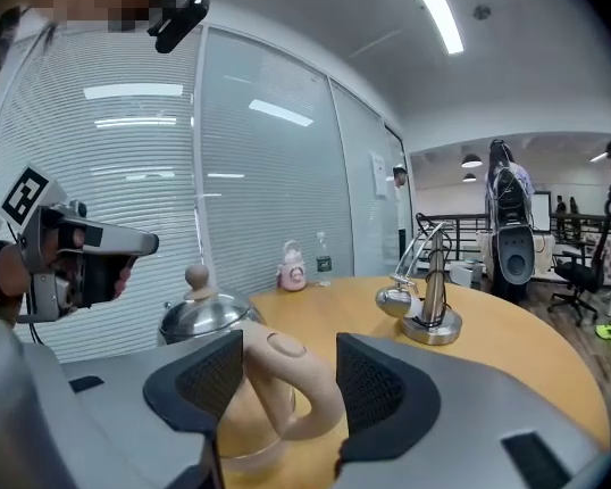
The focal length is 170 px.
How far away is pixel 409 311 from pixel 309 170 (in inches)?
38.87

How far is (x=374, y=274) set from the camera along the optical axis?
168.7cm

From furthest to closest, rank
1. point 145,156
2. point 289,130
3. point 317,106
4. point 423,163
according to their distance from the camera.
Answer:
point 423,163 → point 317,106 → point 289,130 → point 145,156

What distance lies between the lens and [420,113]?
2.302 meters

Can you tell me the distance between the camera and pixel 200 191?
63.4 cm

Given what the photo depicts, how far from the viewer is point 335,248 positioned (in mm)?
1245

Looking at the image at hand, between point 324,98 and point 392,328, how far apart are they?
5.269 feet

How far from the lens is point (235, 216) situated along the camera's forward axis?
753mm

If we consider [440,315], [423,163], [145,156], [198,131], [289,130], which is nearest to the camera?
[440,315]

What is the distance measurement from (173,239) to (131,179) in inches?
12.14

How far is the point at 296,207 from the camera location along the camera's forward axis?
99.8 cm

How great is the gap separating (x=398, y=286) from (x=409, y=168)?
312.3cm

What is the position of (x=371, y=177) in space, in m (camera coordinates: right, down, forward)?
(0.674, -0.663, 1.633)

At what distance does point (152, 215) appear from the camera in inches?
20.63

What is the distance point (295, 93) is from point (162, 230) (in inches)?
47.23

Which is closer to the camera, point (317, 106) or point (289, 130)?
point (289, 130)

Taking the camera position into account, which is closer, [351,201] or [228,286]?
[228,286]

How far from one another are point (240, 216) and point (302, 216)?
39.2cm

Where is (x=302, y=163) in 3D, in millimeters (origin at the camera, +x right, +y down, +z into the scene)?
(-11, -509, 1021)

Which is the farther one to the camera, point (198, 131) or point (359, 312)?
point (198, 131)

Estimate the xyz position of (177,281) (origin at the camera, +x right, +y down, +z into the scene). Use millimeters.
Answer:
(-529, 154, 592)

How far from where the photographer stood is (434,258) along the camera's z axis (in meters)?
0.326

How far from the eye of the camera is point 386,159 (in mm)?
1945
